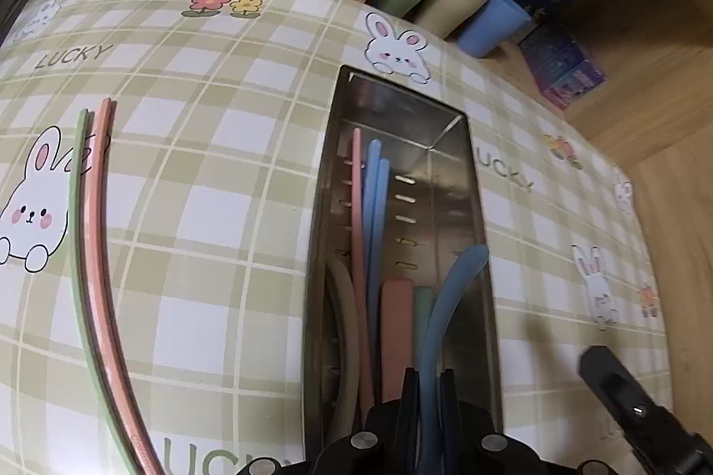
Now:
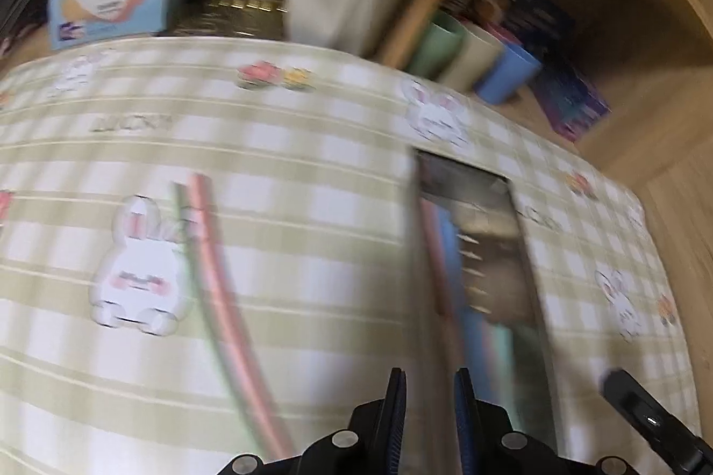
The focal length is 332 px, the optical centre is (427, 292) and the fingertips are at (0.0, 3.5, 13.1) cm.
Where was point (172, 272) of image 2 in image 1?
[61, 204]
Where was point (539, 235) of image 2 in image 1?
[505, 191]
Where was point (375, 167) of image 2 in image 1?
[310, 94]
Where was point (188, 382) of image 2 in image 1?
[51, 326]
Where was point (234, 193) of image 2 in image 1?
[142, 119]
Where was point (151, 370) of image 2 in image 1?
[25, 311]
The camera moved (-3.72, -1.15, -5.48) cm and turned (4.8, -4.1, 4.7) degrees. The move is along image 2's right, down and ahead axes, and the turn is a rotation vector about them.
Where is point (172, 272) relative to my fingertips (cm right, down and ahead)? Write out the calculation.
In image 1: (61, 204)
Lens distortion: too large to triangulate
Estimated depth ≈ 15.6 cm
Right of the camera ≈ -15.3 cm
Down from the camera ≈ -1.2 cm
Offset = (right, down, depth) - fingertips = (-15.3, -1.2, 15.6) - (0.0, 3.5, 13.1) = (-15.3, -4.7, 2.5) cm
Is that point where the fingertips would close? no
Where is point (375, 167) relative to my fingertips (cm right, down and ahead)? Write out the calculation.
In image 1: (310, 94)
Lens distortion: too large to triangulate
Estimated depth ≈ 26.3 cm
Right of the camera ≈ -4.4 cm
Down from the camera ≈ -10.5 cm
Offset = (right, down, depth) - fingertips = (-4.4, -10.5, 26.3) - (0.0, 3.5, 13.1) = (-4.4, -14.0, 13.2) cm
Is that point where the fingertips would close? no
